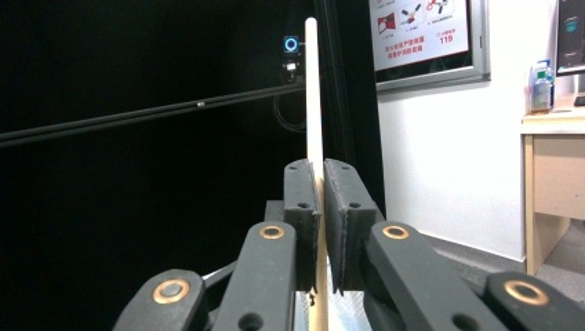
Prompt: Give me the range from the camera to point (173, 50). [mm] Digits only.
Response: 1160

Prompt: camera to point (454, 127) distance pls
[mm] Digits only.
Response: 1421

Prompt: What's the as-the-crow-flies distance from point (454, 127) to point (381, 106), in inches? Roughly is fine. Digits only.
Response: 16

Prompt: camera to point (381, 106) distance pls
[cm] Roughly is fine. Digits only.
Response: 171

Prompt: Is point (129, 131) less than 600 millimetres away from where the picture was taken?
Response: nope

